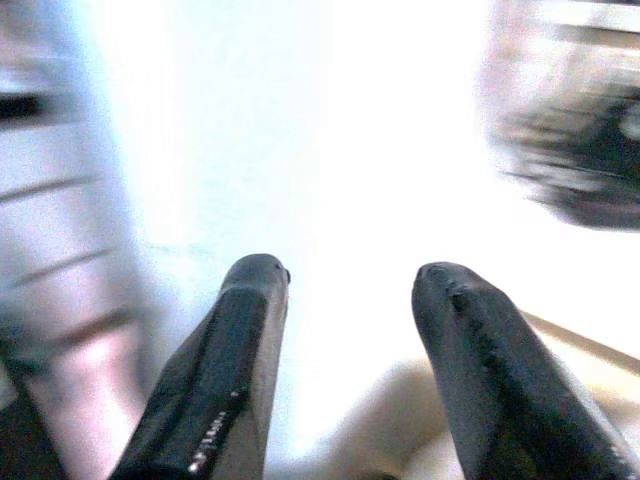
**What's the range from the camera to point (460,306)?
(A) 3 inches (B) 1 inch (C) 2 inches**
(A)

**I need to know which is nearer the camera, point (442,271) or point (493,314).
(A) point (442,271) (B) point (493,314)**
(B)

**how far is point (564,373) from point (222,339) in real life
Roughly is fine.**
2 inches.

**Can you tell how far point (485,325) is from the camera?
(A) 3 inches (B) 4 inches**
(A)

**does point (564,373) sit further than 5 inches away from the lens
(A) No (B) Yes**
(A)

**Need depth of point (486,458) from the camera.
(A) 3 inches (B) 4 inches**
(A)

